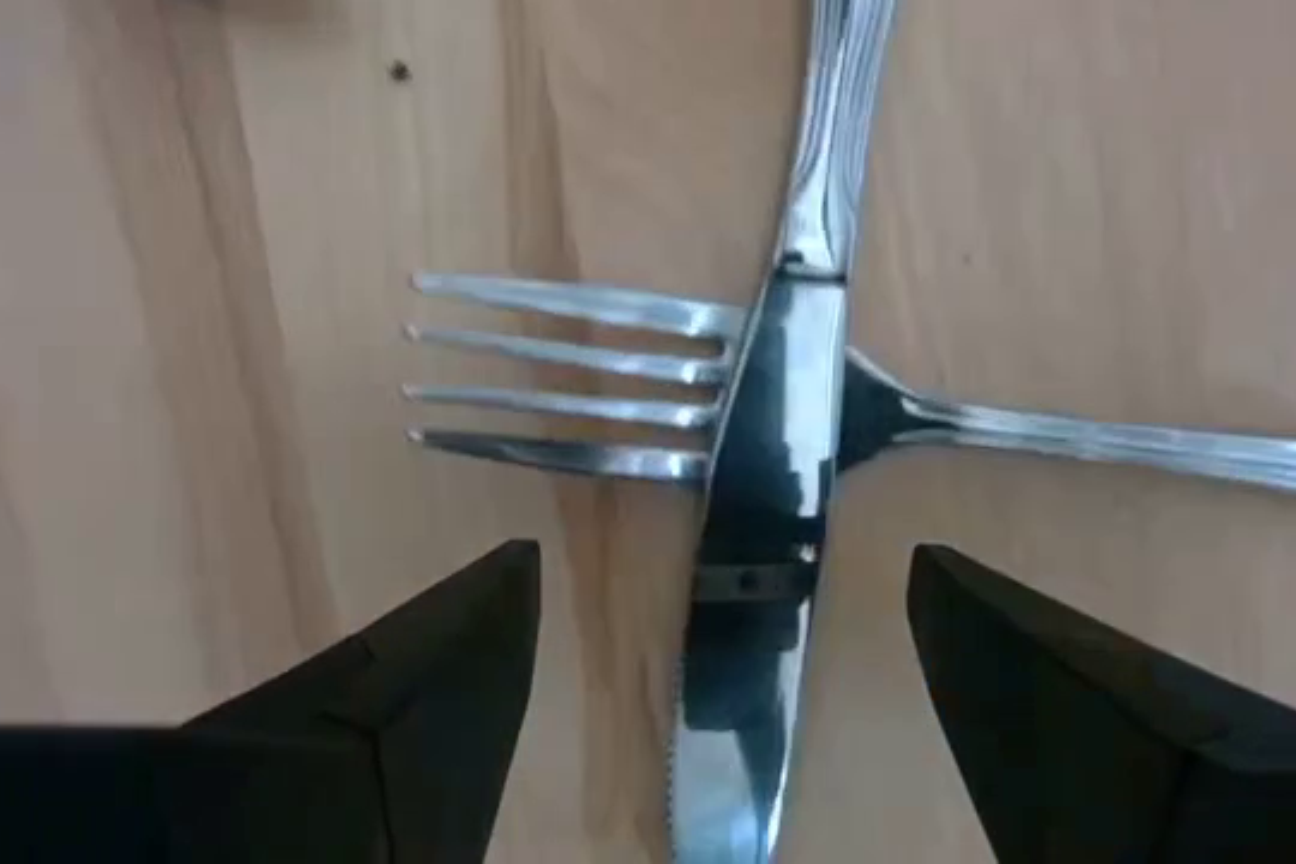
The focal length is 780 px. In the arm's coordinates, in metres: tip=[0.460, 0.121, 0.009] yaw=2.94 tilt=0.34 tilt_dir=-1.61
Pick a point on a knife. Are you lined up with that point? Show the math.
Knife: at (754, 502)
Where the gripper would land: (730, 559)
Error right in the image: about 0.004 m
Error up in the image: about 0.009 m
Image right, in the arm's axes = (cos(yaw), sin(yaw)) = (cos(2.94), sin(2.94)) = (-0.980, 0.200)
Image up, in the arm's axes = (-sin(yaw), cos(yaw)) = (-0.200, -0.980)
Move = error right * image right + error up * image up = 0.004 * (-0.980, 0.200) + 0.009 * (-0.200, -0.980) = (-0.006, -0.008) m
Target = tip + move = (0.460, 0.121) + (-0.006, -0.008) = (0.454, 0.113) m
Distance to move = sqrt((-0.006)^2 + (-0.008)^2) = 0.010 m
Lined up (within 0.02 m)? 0.010 < 0.02, so yes
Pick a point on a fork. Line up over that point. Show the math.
Fork: at (687, 315)
Where the gripper would land: (730, 559)
Error right in the image: about -0.007 m
Error up in the image: about 0.037 m
Image right, in the arm's axes = (cos(yaw), sin(yaw)) = (cos(2.94), sin(2.94)) = (-0.980, 0.200)
Image up, in the arm's axes = (-sin(yaw), cos(yaw)) = (-0.200, -0.980)
Move = error right * image right + error up * image up = -0.007 * (-0.980, 0.200) + 0.037 * (-0.200, -0.980) = (-0.001, -0.038) m
Target = tip + move = (0.460, 0.121) + (-0.001, -0.038) = (0.459, 0.083) m
Distance to move = sqrt((-0.001)^2 + (-0.038)^2) = 0.038 m
Lined up before the move (within 0.02 m)? 0.038 >= 0.02, so no
